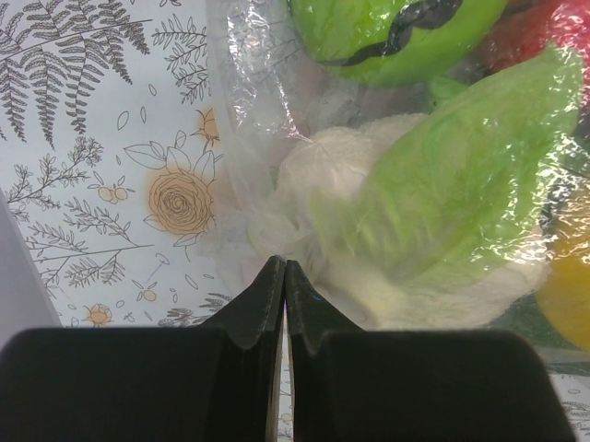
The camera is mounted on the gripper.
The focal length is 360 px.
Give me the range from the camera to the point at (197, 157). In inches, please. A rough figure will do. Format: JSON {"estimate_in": 8}
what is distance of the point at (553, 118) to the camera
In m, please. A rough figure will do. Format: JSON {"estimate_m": 0.11}
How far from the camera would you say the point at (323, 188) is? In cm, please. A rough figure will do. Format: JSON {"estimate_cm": 15}
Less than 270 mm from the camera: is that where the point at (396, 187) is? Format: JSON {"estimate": true}
